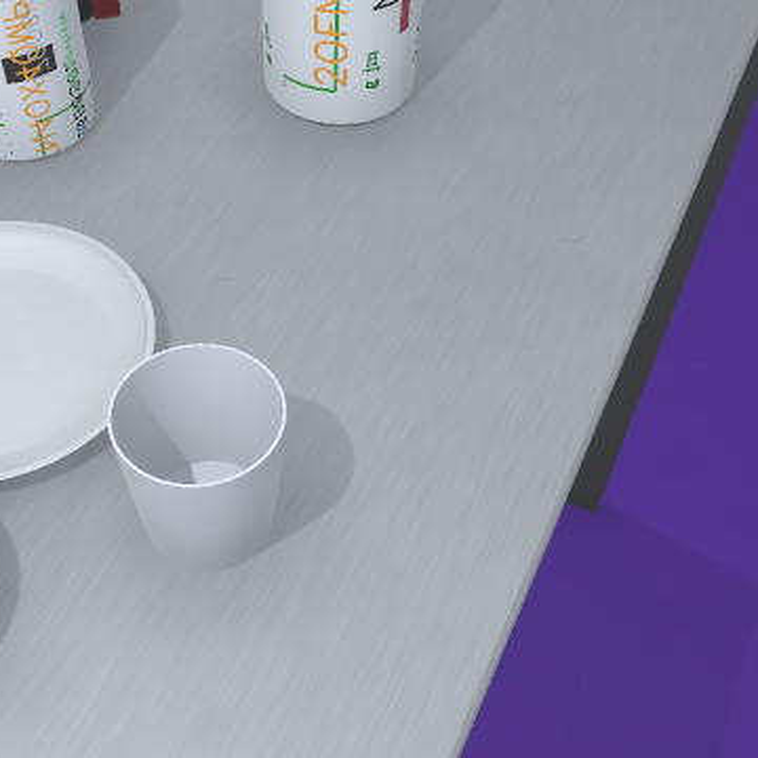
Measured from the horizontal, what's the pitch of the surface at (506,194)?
roughly 0 deg
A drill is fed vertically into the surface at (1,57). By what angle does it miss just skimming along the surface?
roughly 0 deg
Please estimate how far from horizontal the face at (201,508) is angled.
roughly 86 deg
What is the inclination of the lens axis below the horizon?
roughly 52 deg
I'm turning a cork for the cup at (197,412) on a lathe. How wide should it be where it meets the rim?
roughly 0.054 m
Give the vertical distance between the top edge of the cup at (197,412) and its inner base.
roughly 0.060 m
